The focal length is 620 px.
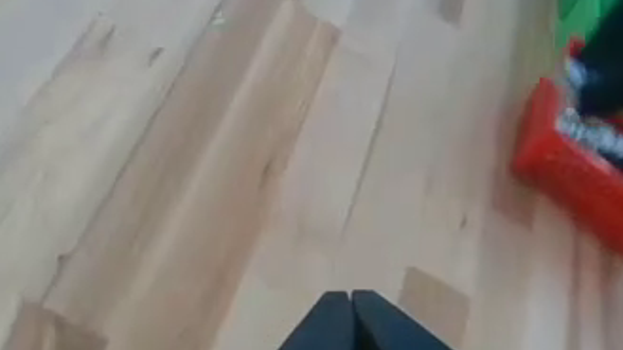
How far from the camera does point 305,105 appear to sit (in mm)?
384

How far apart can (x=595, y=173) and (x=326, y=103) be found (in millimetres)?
182

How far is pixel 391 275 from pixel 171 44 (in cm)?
18.3

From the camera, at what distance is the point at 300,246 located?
13.00 inches

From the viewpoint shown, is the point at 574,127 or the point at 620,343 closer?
the point at 620,343

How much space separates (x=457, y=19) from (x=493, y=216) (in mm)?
180

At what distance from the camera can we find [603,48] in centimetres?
27.4

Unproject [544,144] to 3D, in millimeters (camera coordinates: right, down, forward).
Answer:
(154, -20, 409)

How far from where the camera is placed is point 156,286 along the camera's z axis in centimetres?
28.3

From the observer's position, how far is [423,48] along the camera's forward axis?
0.466 meters

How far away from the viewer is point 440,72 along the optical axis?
0.462 m

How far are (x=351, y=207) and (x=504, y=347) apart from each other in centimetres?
12.4

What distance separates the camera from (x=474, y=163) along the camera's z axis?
1.408 feet

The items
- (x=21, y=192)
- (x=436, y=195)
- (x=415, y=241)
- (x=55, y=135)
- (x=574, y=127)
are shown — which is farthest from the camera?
(x=574, y=127)

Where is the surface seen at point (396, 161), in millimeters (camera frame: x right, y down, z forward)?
(54, -8, 395)

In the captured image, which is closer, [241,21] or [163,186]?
[163,186]

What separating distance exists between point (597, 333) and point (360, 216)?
18.5cm

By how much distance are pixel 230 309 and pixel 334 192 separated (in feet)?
0.330

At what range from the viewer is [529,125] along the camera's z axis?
1.475 feet

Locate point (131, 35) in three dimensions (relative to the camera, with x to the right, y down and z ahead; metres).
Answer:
(-0.101, -0.078, 0.348)

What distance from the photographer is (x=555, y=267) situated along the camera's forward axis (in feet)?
1.358

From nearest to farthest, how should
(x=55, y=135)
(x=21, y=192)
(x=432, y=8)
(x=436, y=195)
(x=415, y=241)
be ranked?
(x=21, y=192)
(x=55, y=135)
(x=415, y=241)
(x=436, y=195)
(x=432, y=8)

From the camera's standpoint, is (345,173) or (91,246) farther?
(345,173)
